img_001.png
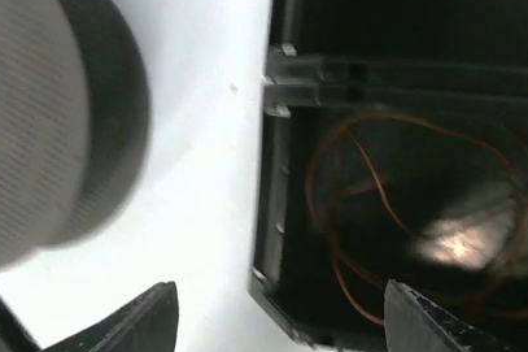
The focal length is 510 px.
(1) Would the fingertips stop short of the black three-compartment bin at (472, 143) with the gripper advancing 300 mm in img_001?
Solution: no
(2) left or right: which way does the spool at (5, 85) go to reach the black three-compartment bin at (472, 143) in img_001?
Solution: right
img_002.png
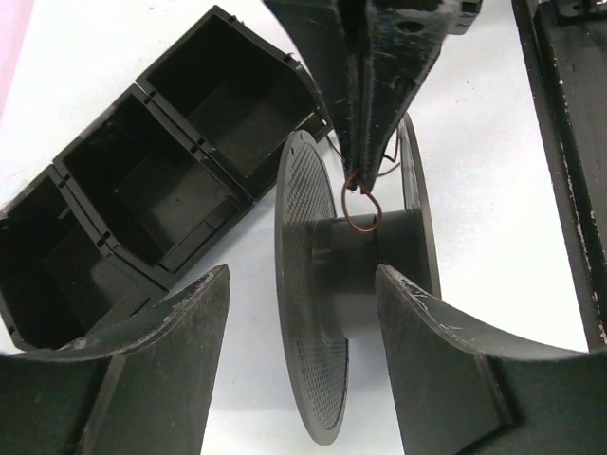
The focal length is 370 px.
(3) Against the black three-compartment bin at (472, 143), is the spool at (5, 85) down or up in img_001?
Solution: up
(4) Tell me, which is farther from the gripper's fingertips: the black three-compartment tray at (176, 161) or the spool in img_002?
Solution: black three-compartment tray
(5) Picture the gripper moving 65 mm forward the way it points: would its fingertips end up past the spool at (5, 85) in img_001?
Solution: no
